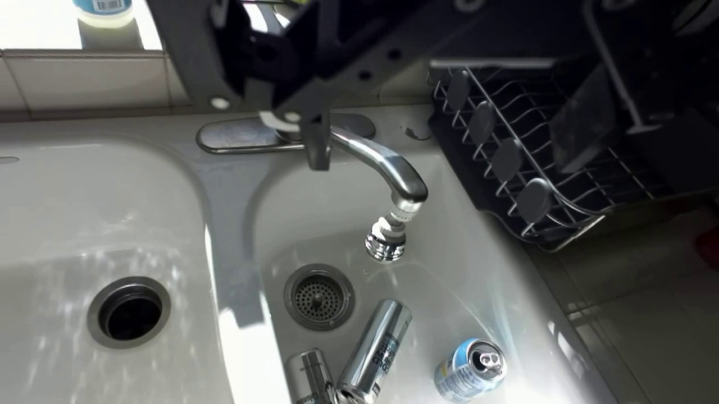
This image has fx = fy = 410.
lens-to-point at (357, 309) distance: 18.0 in
